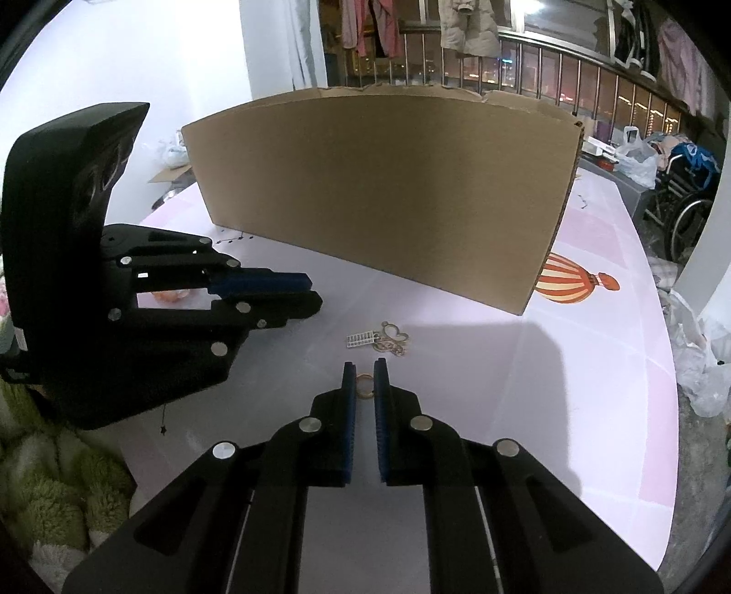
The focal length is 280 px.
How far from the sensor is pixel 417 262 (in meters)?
0.163

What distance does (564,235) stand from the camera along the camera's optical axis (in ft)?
0.675

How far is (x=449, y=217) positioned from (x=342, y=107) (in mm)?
77

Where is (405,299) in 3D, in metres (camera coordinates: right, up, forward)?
(0.026, 0.003, 0.167)

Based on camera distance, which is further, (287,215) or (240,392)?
(287,215)

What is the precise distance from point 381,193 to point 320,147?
0.043 metres

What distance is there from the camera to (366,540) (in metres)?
0.081

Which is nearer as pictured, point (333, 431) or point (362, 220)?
point (333, 431)

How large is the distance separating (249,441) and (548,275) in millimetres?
215

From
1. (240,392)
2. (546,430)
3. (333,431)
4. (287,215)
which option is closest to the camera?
(333,431)

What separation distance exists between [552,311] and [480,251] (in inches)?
2.71

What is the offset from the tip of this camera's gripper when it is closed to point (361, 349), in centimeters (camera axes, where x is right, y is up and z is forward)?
(-0.2, 1.3, 1.6)

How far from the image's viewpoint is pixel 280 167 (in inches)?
6.33

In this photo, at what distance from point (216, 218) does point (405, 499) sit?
0.928 feet

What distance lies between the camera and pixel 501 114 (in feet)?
0.269

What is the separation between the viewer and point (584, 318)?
14.2 centimetres

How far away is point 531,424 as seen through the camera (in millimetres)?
106

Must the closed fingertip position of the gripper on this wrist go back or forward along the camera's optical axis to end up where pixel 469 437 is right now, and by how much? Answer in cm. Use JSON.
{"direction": "back", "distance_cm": 2.2}

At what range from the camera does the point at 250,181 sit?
0.185 metres

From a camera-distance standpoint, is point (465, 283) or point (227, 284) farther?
point (465, 283)

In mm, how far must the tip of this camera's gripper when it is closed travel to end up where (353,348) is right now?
22

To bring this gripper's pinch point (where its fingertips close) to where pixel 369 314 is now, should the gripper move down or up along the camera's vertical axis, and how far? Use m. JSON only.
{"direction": "up", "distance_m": 0.030}

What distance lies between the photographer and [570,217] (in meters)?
0.228

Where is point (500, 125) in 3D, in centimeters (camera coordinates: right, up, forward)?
(5.6, 7.1, 8.6)

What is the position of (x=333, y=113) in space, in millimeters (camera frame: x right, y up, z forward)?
(-14, 94, 116)

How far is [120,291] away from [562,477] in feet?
0.708

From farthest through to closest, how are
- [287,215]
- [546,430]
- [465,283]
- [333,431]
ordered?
[287,215], [465,283], [546,430], [333,431]
